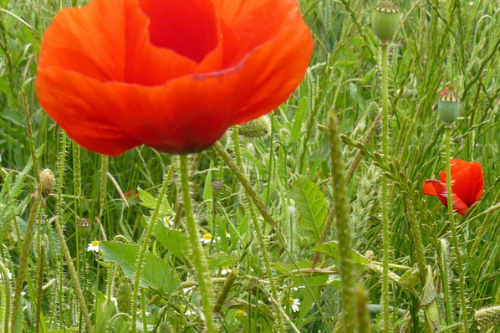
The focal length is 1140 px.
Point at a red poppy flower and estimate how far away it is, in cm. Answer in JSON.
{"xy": [172, 57], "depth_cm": 37.1}
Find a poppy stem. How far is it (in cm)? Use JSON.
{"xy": [211, 332], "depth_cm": 36.2}
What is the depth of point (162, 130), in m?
0.370
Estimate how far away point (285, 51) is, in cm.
37.7
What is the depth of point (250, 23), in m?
0.381
